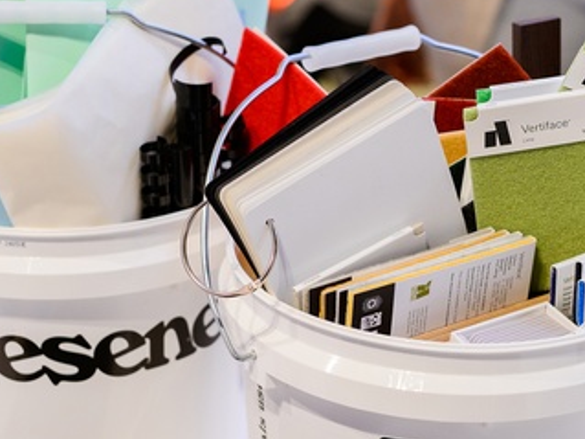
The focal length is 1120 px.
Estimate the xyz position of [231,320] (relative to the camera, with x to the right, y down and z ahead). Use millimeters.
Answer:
(-31, 52, 580)

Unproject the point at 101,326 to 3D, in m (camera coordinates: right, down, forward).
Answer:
(-0.11, 0.06, 0.64)

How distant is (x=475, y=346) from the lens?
0.51 m

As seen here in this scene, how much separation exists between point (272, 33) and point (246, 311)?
2.28 m

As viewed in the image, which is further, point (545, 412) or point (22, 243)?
point (22, 243)

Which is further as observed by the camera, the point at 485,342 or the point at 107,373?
the point at 107,373

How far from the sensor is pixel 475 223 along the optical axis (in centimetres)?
63

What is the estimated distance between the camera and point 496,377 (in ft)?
1.69

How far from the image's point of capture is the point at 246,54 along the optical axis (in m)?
0.66

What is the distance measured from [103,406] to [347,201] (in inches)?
7.7

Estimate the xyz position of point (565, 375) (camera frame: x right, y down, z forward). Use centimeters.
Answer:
(13, 7, 52)

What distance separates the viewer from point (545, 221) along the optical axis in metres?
0.61

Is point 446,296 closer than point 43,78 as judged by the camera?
Yes

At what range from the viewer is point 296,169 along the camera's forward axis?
56 cm

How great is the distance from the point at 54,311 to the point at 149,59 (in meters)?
0.16

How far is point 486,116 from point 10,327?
0.29m

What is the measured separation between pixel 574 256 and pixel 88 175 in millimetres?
274

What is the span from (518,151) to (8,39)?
0.36 meters

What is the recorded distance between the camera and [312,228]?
57 cm

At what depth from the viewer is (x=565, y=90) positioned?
1.95 ft

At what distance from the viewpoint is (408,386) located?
0.52m
